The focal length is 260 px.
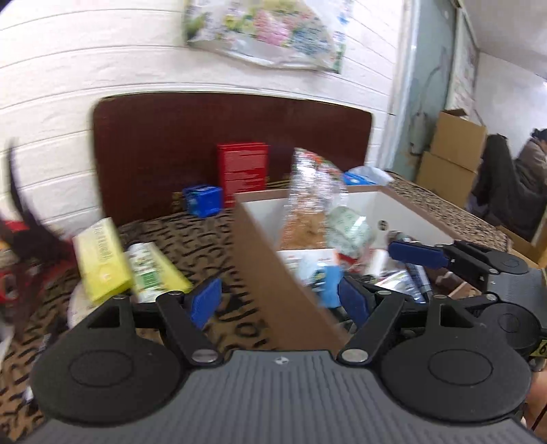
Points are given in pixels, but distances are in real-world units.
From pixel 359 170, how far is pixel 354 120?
229mm

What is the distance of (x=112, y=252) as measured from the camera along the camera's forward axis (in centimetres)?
28.3

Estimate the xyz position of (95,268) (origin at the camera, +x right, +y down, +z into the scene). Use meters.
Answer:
(-0.243, 0.062, 0.266)

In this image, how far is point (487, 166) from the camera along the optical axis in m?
1.494

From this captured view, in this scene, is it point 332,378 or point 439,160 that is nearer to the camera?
point 332,378

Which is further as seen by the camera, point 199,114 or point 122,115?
point 199,114

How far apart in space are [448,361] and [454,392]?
0.037 ft

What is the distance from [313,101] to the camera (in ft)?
2.006

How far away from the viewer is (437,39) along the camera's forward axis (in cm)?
98.1

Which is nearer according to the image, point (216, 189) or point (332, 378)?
point (332, 378)

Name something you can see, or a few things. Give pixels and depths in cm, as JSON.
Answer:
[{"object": "red box", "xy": [243, 171], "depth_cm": 51.6}, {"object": "small blue box", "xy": [202, 200], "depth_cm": 47.1}, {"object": "green-patterned roll", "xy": [349, 229], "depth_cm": 38.2}, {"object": "brown cardboard box", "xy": [270, 260], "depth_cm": 25.4}, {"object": "dark brown board", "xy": [154, 154], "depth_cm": 42.2}, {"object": "yellow box", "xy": [101, 260], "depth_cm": 27.4}]

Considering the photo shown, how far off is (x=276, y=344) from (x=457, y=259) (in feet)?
0.686

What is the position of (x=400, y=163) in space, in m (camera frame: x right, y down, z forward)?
(0.581, -0.288, 1.150)

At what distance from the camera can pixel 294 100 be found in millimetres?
573

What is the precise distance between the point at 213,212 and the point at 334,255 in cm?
26.4

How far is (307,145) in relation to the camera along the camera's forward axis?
667 millimetres

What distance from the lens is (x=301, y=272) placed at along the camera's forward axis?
291 mm

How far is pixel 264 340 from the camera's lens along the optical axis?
275 mm
